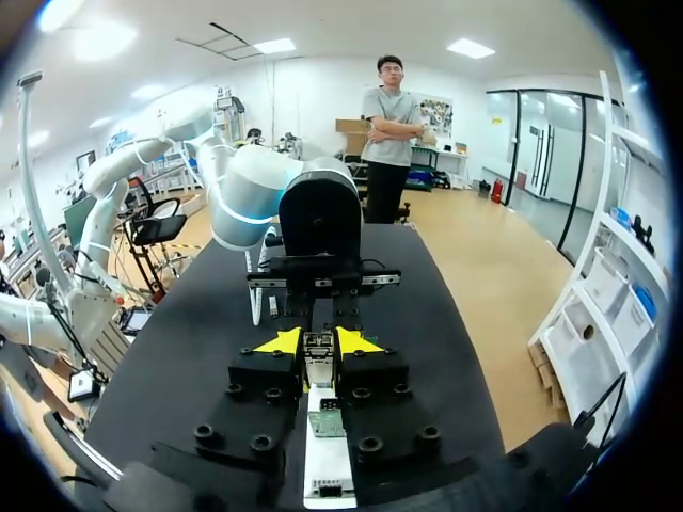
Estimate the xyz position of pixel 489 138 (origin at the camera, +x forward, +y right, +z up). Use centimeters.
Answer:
(326.2, 323.8, 224.5)

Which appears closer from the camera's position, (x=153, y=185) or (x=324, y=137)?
(x=324, y=137)

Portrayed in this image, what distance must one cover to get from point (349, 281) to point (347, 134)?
11.374 feet

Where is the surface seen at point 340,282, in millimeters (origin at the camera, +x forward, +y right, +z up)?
(184, 10, -27)

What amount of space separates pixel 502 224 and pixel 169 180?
6.004m

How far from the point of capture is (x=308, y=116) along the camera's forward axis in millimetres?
3413

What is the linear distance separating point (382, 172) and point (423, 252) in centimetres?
88.1

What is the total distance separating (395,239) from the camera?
0.657 m

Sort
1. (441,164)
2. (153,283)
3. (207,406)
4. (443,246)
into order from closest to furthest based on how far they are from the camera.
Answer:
1. (207,406)
2. (153,283)
3. (443,246)
4. (441,164)

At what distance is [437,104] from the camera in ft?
10.472

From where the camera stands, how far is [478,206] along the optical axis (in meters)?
2.981

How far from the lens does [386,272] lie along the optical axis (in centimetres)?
19.0

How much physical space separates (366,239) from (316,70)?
3.834m

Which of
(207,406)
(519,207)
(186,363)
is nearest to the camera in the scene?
(207,406)

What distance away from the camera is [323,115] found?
3.403m

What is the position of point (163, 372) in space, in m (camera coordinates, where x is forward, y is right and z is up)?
(0.279, -0.295, -0.222)

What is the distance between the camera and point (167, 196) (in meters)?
3.520

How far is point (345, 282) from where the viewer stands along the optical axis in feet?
0.603

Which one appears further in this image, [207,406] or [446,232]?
[446,232]

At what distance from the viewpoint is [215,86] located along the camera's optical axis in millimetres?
3074

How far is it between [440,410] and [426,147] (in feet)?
13.873

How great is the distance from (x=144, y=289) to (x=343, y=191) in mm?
2094
